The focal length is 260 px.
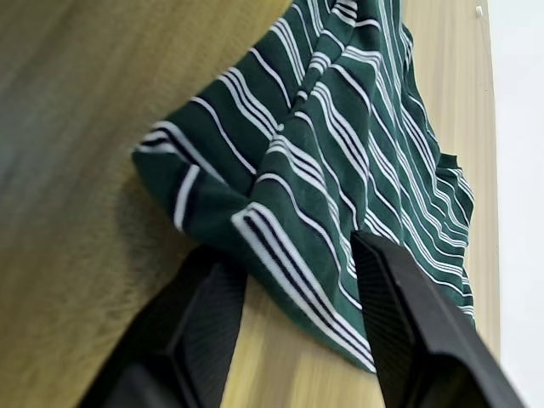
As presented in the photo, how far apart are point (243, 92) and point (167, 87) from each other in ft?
0.088

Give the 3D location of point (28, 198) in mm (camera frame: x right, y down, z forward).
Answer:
(-65, -5, 67)

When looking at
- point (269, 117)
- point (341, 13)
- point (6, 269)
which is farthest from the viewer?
point (341, 13)

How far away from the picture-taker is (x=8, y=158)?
0.214ft

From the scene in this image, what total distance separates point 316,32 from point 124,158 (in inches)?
4.66

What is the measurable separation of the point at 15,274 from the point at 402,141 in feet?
0.790

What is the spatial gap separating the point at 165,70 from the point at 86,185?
0.153 feet

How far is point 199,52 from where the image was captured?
0.320ft

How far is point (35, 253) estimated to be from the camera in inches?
2.70

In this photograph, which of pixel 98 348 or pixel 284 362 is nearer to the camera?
pixel 98 348

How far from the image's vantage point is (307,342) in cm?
13.2

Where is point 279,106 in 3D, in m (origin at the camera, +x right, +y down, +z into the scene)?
(0.001, -0.046, 0.108)

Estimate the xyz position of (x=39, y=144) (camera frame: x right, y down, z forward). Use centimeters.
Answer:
(-6.4, -2.0, 6.9)

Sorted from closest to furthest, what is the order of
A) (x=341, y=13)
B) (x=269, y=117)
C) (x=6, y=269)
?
(x=6, y=269)
(x=269, y=117)
(x=341, y=13)

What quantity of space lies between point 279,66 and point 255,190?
6.4cm

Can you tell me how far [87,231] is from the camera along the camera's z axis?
74mm

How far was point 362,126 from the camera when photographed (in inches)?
5.42

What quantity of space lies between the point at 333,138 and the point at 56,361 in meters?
0.134

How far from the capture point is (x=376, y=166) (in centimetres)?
18.0

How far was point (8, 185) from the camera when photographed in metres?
0.065

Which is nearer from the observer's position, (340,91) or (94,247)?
(94,247)

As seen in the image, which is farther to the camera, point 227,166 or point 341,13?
point 341,13

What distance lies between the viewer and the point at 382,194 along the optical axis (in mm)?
176
